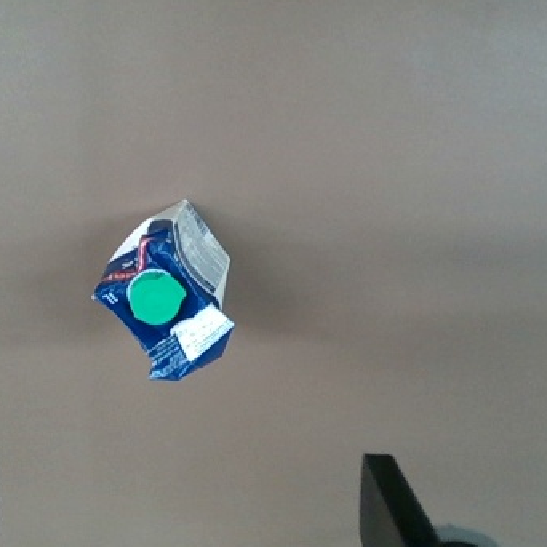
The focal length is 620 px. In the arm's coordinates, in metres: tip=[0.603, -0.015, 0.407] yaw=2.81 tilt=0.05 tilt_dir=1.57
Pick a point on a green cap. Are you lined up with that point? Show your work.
Green cap: at (155, 296)
Where the gripper would land: (199, 281)
Gap right in the picture ≈ -0.027 m
Gap up in the picture ≈ -0.006 m
Picture right, in the arm's axes = (cos(yaw), sin(yaw)) = (cos(2.81), sin(2.81)) = (-0.946, 0.326)
Picture up, in the arm's axes = (-sin(yaw), cos(yaw)) = (-0.326, -0.946)
Move = gap right × picture right + gap up × picture up = -0.027 × (-0.946, 0.326) + (-0.006) × (-0.326, -0.946) = (0.027, -0.003) m
New position = tip + move = (0.603, -0.015) + (0.027, -0.003) = (0.630, -0.018) m
Distance to move = √(0.027² + (-0.003)²) = 0.027 m
Lined up (within 0.02 m)? 0.027 ≥ 0.02, so no
